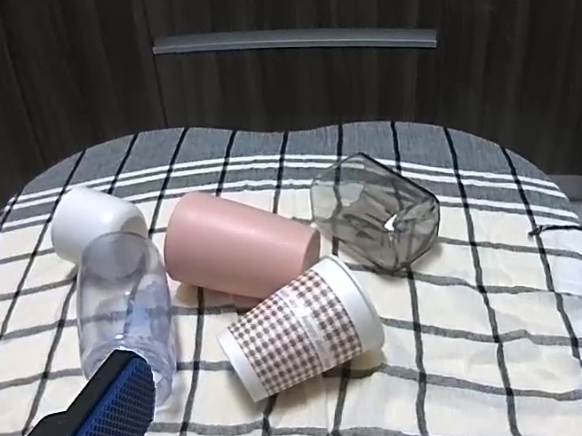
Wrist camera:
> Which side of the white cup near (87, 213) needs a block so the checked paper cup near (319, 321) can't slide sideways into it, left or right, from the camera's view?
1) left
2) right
2
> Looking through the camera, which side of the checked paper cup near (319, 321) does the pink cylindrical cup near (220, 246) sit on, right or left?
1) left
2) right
1
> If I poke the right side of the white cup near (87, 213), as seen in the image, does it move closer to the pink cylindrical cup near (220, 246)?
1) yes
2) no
2
